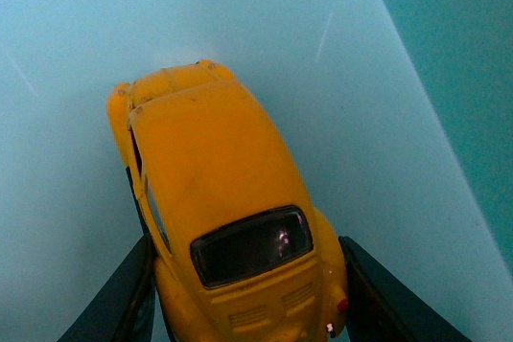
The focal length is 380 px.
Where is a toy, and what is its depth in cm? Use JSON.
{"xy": [251, 276], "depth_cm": 7.4}
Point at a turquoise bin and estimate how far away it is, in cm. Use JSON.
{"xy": [366, 32], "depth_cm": 18.2}
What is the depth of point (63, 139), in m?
0.158
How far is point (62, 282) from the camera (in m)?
0.131
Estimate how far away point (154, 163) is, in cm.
8.2
